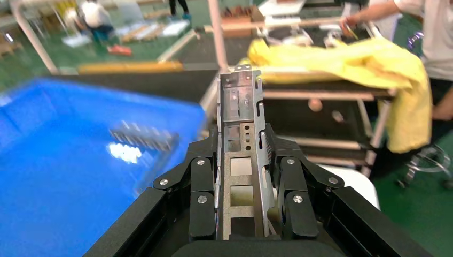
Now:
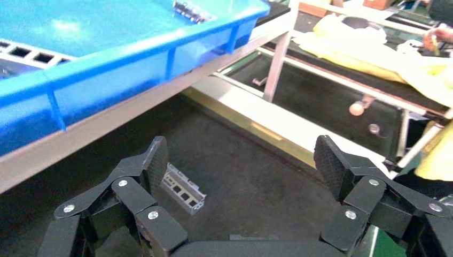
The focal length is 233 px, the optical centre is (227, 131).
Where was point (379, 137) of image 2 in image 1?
[345, 123]
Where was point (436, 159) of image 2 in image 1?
[398, 131]
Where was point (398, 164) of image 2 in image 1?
[371, 143]
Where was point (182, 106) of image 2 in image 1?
hidden
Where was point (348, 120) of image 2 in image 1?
[312, 117]
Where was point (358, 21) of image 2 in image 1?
[282, 30]
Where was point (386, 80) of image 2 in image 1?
[328, 80]
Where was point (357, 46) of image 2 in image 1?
[291, 61]
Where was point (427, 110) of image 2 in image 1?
[372, 93]
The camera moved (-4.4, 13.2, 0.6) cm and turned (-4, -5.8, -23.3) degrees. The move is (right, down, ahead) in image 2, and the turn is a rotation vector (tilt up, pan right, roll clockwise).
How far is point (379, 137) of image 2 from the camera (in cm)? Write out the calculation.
Match in image 1: (345, 123)
Lens distortion: small
Without the rotation = (345, 123) rotated by (4, 5.8, 23.3) degrees = (372, 161)
Disparity in y = 161 − 137 = 24 px
Pixels from centre = 161 − 131 = 30 px
Depth = (focal length × move down − pixels from centre × move ahead) ÷ disparity = (233 × 13.2 − 30 × 0.6) ÷ 24 = (3075.6 − 18) ÷ 24 = 3057.6 ÷ 24 = 127.4 cm
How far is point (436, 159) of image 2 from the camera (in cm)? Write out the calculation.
Match in image 1: (398, 131)
Lens distortion: small
Without the rotation = (398, 131) rotated by (4, 5.8, 23.3) degrees = (423, 192)
Disparity in y = 192 − 159 = 33 px
Pixels from centre = 192 − 131 = 61 px
Depth = (focal length × move down − pixels from centre × move ahead) ÷ disparity = (233 × 13.2 − 61 × 0.6) ÷ 33 = (3075.6 − 36.6) ÷ 33 = 3039 ÷ 33 = 92.1 cm
